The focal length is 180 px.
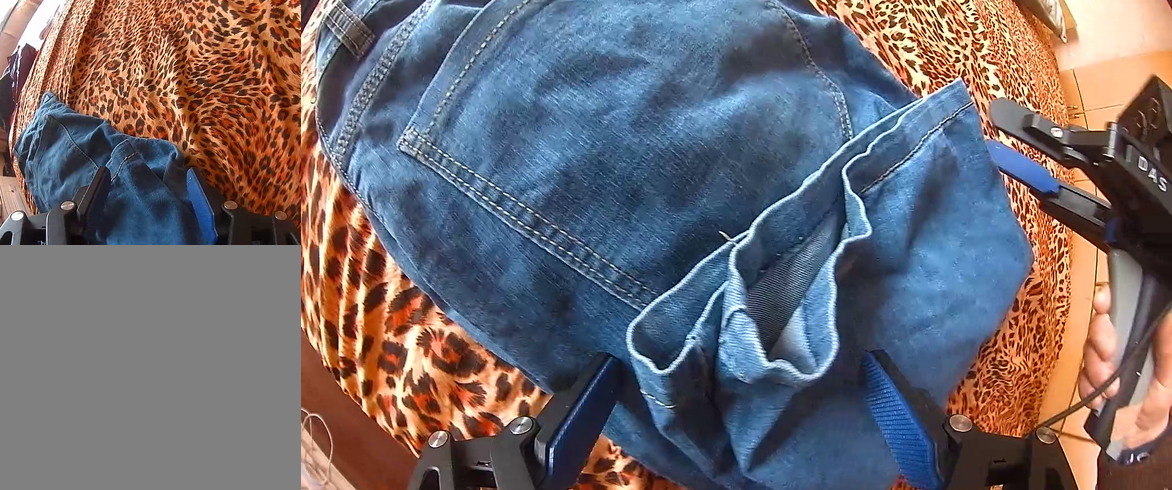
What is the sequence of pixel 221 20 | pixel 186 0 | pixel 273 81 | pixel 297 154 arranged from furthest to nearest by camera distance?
pixel 186 0, pixel 221 20, pixel 273 81, pixel 297 154

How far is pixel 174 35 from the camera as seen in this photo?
0.215 metres

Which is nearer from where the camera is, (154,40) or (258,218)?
(258,218)

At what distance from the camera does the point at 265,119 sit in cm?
14.1

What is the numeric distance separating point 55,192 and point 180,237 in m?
0.200

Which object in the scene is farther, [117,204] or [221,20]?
[221,20]

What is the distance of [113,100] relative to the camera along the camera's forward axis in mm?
247

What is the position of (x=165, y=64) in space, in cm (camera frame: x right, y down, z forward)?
(1.8, -7.0, 21.2)

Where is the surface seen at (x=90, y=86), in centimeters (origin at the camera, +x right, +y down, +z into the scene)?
(-10.0, -5.9, 28.5)

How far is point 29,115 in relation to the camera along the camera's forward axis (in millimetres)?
412

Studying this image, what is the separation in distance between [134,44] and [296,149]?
0.245m

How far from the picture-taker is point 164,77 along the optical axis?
20.8 cm

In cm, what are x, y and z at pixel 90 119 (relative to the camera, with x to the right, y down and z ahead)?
(-8.0, -0.5, 23.3)

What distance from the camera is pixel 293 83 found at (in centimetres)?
12.9

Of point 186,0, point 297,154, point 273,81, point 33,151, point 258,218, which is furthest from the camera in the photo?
point 33,151

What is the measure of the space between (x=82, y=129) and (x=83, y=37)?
202mm

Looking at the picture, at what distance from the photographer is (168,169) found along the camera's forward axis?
0.149 metres

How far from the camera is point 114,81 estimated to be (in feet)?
0.845

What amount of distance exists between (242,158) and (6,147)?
313.6 cm

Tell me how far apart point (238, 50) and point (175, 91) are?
3.30 inches

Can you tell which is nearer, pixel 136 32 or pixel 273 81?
pixel 273 81

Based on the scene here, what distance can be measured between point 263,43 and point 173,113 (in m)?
0.126

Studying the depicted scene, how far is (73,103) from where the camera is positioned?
0.301 m
